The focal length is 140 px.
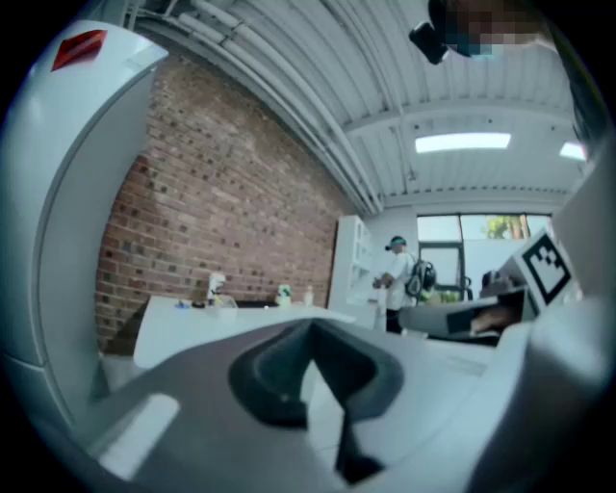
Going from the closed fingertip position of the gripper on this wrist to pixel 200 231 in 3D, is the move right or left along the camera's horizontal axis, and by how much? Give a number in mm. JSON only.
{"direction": "left", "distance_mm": 649}

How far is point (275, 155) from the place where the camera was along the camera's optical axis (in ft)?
3.835

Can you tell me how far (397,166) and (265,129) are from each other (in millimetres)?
2065

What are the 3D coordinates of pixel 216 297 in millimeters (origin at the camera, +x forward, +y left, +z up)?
(597, 435, -236)

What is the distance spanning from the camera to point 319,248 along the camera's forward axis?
1.706 metres

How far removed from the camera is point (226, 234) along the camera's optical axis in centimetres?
87.6

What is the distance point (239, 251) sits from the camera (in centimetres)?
94.8

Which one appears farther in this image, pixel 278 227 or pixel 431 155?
pixel 431 155

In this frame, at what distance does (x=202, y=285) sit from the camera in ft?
2.455

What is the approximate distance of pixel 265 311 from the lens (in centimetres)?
85.7

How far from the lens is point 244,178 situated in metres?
0.958

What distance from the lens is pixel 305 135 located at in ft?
4.868

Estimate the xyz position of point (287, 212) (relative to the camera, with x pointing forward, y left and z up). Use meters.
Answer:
(1.299, 0.195, 0.318)

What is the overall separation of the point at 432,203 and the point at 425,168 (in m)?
0.805

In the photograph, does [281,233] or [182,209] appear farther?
[281,233]

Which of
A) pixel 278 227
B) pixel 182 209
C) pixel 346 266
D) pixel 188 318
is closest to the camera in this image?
pixel 188 318

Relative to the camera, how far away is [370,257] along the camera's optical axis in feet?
7.763

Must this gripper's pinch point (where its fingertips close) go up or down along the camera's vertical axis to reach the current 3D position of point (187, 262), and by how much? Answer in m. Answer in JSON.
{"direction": "down", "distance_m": 0.034}

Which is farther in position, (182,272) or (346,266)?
(346,266)

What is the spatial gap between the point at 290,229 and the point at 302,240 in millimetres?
202

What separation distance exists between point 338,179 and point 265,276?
5.985ft

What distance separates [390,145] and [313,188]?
4.384ft

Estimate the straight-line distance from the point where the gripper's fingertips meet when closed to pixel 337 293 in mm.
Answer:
1737

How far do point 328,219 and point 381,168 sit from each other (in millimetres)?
1362

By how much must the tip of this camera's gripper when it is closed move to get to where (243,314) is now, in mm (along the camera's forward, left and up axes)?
(607, 368, -317)

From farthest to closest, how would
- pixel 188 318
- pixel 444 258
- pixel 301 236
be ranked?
pixel 444 258 → pixel 301 236 → pixel 188 318

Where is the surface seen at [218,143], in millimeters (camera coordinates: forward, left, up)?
(774, 611, 705)
